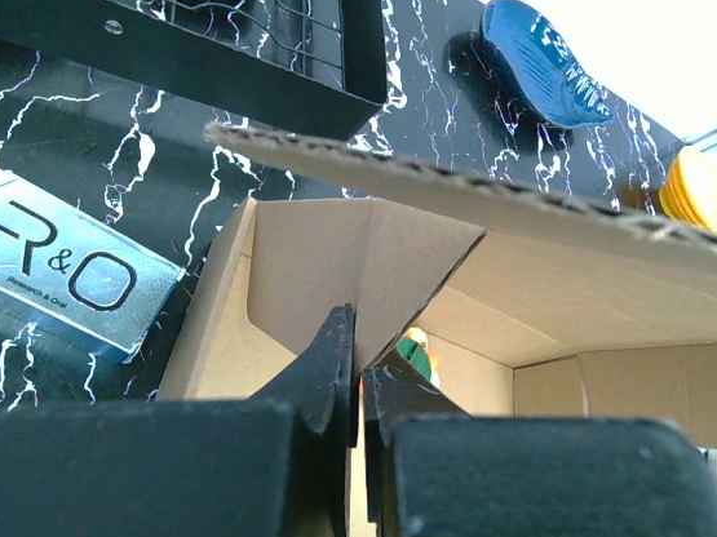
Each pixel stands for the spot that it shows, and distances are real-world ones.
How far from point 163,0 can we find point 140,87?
7.5 centimetres

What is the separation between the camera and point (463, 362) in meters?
0.380

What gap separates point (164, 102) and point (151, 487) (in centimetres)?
31.8

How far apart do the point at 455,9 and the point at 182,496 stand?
0.591 m

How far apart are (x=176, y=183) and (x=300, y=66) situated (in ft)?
0.489

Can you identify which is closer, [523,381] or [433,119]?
[523,381]

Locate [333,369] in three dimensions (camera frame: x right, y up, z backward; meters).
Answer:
(-0.004, -0.018, -0.088)

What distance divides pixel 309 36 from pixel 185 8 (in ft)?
0.322

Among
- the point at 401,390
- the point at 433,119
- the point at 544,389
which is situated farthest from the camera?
the point at 433,119

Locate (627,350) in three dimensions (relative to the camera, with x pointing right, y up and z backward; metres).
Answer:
(0.177, -0.054, -0.327)

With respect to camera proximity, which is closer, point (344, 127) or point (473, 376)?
point (344, 127)

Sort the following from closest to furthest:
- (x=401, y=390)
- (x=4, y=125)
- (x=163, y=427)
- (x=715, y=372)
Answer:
(x=163, y=427) < (x=401, y=390) < (x=4, y=125) < (x=715, y=372)

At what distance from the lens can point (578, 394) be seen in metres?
0.344

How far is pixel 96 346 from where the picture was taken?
0.755 feet

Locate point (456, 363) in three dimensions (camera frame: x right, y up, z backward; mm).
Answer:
(74, -71, -377)

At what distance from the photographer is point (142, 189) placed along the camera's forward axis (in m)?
0.286

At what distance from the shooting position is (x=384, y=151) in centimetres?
40.3

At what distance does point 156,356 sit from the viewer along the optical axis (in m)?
0.262

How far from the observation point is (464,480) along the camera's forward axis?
0.034 m

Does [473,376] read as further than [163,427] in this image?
Yes

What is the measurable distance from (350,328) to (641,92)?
79.1cm

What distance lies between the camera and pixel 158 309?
0.232m

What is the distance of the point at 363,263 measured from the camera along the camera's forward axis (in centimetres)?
12.2
